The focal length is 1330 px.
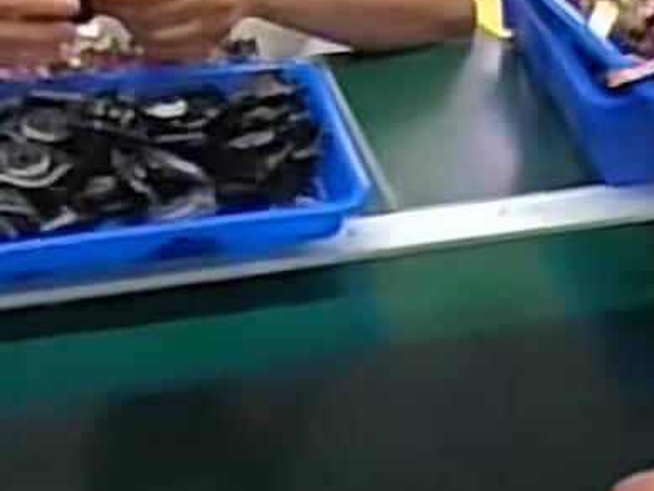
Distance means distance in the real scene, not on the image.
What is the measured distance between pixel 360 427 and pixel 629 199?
19.12 inches

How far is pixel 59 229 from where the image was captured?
72.7 centimetres

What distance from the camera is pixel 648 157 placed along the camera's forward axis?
0.787m

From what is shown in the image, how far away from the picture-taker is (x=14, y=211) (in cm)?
73.1

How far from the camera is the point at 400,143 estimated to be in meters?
1.125

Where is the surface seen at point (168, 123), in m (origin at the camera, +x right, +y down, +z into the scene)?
(-0.089, -0.071, 0.823)

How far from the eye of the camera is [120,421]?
4.355ft

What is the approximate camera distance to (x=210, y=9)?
0.882 metres

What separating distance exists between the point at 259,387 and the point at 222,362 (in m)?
0.042

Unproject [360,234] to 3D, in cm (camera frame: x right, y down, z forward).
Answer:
(2.0, -0.6, 77.1)

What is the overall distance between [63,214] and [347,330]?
454 millimetres

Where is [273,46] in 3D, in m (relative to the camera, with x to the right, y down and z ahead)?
(-0.041, -0.166, 1.163)

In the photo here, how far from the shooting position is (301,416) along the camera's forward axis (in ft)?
4.041

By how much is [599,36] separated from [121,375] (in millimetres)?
703

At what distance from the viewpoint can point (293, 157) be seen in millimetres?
789

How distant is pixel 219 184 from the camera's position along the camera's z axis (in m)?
0.758
